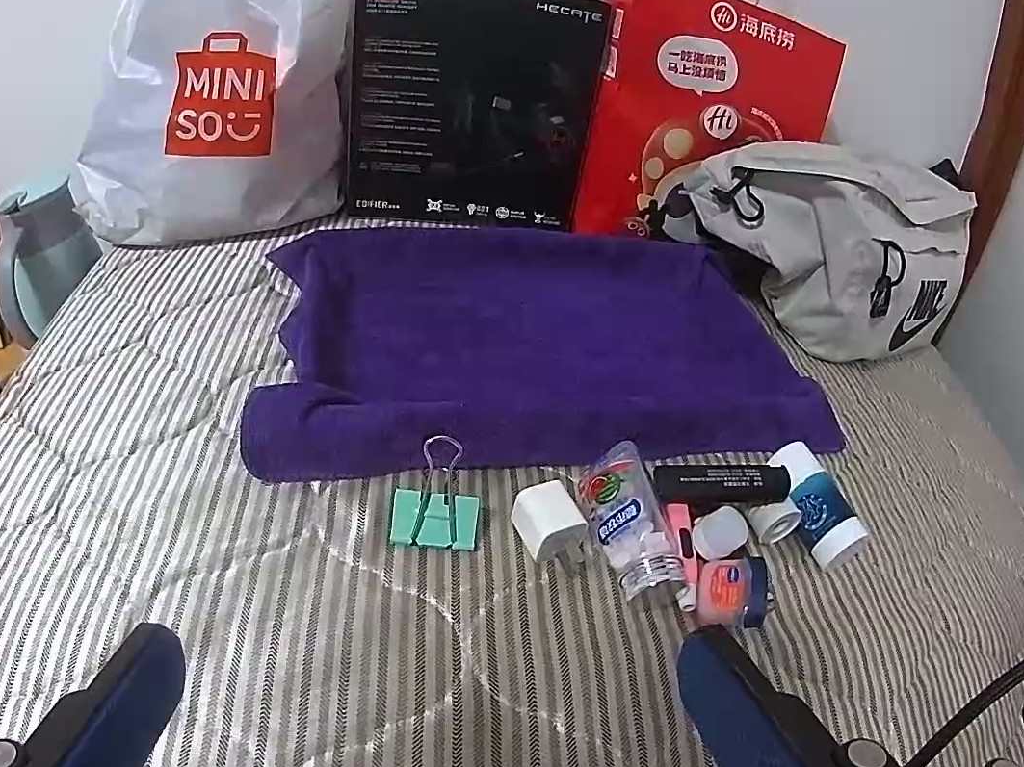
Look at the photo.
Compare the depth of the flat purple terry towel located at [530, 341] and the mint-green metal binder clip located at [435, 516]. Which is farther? The flat purple terry towel, by depth.
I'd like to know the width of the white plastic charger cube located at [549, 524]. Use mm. I'd estimate 32 millimetres.
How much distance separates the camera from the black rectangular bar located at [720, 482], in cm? Looks like 28.9 centimetres.
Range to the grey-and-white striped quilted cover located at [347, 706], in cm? It's about 22.8 centimetres away.
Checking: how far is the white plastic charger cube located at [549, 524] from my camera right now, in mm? The white plastic charger cube located at [549, 524] sits about 272 millimetres away.
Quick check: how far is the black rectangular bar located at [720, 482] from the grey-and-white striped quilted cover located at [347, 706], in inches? Roughly 8.6 inches.
